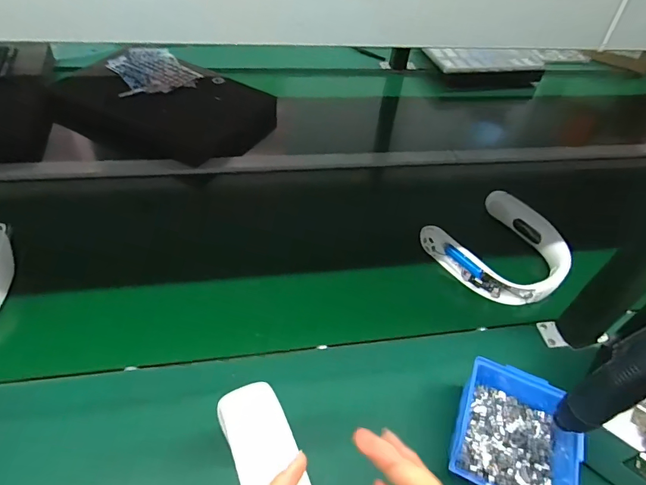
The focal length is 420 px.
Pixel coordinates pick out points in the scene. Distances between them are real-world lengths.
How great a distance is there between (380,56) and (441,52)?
0.190 metres

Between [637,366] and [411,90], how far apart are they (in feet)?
3.902

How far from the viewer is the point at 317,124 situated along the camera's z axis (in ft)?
4.604

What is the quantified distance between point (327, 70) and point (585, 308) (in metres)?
1.016

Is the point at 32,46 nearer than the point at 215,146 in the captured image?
No

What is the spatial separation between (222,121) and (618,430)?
0.845m

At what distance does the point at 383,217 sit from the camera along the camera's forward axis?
976 millimetres

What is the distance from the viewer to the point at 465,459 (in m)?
0.468

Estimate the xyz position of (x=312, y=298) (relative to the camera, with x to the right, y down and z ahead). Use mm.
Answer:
(-18, 94, 691)

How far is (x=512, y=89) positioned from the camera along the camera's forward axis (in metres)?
1.368

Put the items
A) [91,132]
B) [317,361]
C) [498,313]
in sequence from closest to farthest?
1. [317,361]
2. [498,313]
3. [91,132]

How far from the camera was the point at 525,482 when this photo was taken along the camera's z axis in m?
0.457

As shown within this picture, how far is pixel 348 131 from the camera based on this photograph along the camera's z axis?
56.04 inches

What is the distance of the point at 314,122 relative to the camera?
1397mm

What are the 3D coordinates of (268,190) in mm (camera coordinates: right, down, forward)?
(-123, -116, 939)

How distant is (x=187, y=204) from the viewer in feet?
2.839

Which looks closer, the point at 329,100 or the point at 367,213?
the point at 367,213

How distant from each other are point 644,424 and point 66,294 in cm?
76.4

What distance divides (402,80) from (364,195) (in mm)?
538

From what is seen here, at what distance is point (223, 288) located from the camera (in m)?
0.666

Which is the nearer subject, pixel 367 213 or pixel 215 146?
pixel 215 146

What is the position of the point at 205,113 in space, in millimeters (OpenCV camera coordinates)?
(-255, -281, 904)

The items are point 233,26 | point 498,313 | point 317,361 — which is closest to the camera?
point 317,361
